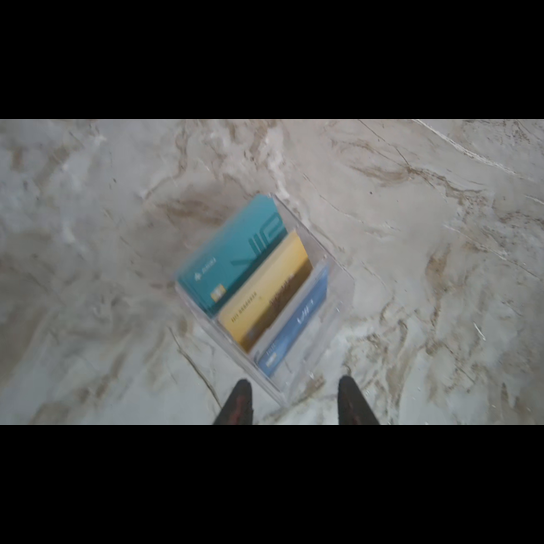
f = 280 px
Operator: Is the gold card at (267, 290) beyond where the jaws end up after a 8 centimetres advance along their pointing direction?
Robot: yes
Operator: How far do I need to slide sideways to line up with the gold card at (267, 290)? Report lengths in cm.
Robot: left by 1.8
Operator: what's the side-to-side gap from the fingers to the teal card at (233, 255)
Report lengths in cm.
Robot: left by 4.2
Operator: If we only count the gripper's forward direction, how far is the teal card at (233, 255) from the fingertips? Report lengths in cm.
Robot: 11.7
